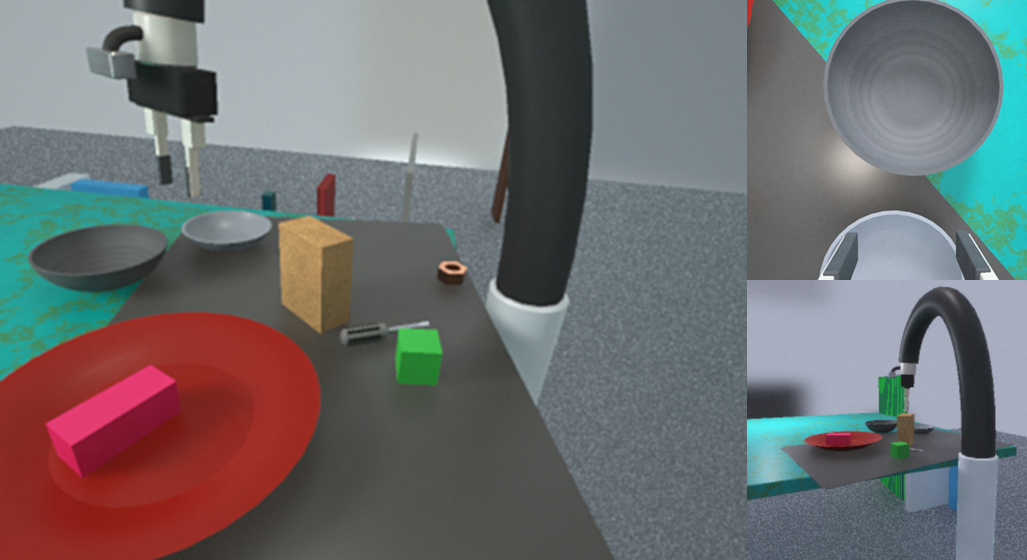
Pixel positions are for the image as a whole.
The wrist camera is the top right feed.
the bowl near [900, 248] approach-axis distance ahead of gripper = 3 inches
